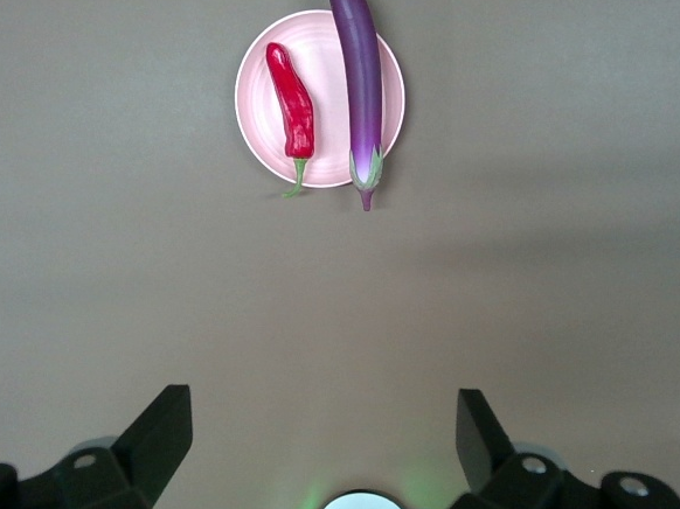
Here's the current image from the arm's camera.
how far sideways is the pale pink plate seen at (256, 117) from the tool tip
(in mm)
left by 106 millimetres
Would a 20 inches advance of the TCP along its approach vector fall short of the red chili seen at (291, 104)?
no
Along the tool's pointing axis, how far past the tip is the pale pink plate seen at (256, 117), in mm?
393 millimetres
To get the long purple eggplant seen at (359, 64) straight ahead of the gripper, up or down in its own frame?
up
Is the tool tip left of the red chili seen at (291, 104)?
no
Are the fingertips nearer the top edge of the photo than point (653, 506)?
yes
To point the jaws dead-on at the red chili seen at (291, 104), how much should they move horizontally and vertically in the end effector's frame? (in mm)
left by 60 millimetres / up by 189 millimetres
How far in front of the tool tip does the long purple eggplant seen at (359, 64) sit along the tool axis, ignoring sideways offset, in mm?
327 millimetres
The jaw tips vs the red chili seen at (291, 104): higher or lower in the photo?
lower
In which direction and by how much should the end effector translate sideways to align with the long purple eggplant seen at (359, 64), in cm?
right by 1.6 centimetres
